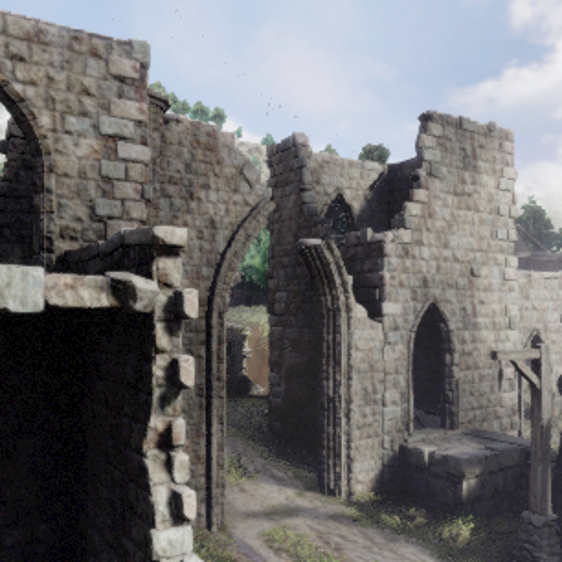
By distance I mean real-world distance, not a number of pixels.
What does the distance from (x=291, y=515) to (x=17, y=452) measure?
21.8 ft

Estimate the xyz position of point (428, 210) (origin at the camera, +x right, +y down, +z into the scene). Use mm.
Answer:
(4395, -2061, 17788)

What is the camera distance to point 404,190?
23.8 m

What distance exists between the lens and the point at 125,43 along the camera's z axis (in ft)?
40.5

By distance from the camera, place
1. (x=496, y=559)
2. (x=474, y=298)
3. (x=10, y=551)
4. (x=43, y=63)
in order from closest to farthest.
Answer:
1. (x=10, y=551)
2. (x=43, y=63)
3. (x=496, y=559)
4. (x=474, y=298)

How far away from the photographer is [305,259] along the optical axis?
1555 cm

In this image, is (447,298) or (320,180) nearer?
(447,298)

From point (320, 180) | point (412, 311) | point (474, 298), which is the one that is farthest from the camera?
point (320, 180)

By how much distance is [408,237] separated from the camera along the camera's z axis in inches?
676

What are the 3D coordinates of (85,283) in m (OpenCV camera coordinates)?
(-2.26, 0.05, 6.72)

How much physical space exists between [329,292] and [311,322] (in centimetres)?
382

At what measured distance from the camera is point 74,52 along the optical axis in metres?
11.8

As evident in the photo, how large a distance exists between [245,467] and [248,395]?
34.2 feet

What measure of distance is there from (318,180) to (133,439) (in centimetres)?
1625

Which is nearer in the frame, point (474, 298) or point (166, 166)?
point (166, 166)

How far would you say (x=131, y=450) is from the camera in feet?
25.9

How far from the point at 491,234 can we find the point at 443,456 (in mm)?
7794

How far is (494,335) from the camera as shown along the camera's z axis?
1924 centimetres

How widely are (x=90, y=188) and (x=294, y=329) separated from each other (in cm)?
1002

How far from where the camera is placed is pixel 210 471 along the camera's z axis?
1308 cm

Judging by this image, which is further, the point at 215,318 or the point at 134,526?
the point at 215,318

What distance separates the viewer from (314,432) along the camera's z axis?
18912mm

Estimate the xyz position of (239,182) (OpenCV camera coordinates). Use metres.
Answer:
(-1.00, -2.32, 14.19)
